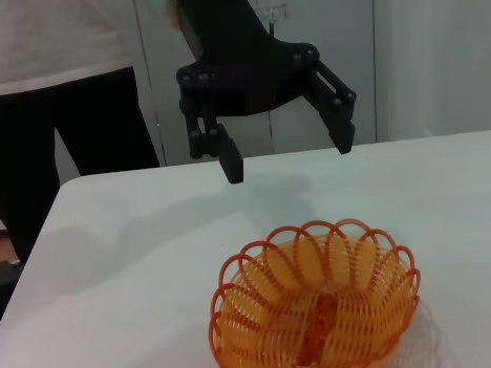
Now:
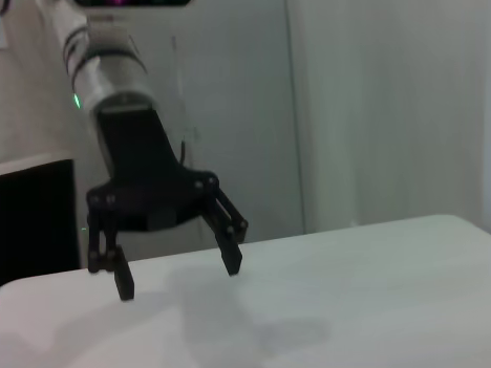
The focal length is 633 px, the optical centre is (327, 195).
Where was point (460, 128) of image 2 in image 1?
out of view
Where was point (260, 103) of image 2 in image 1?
[337, 2]
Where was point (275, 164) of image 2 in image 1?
[350, 68]
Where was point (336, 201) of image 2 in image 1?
[411, 111]
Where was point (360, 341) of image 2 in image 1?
[424, 262]
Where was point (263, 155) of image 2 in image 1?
[338, 59]
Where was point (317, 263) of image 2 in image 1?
[384, 177]
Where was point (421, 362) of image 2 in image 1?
[488, 290]
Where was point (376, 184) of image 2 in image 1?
[455, 93]
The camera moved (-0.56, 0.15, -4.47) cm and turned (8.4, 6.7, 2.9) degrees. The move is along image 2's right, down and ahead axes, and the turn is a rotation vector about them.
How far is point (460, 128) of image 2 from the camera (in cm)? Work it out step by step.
Match in image 1: out of view, so can't triangulate
Depth by eye ~ 95.8 cm
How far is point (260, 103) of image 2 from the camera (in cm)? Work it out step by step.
Match in image 1: (337, 2)
Lens distortion: small
Corrected for the turn = (337, 2) rotated by (-8.4, -6.7, -2.9) degrees = (256, 101)
Shift in x = 256 - 260 = -4 px, too small to triangulate
Depth by eye ~ 185.3 cm
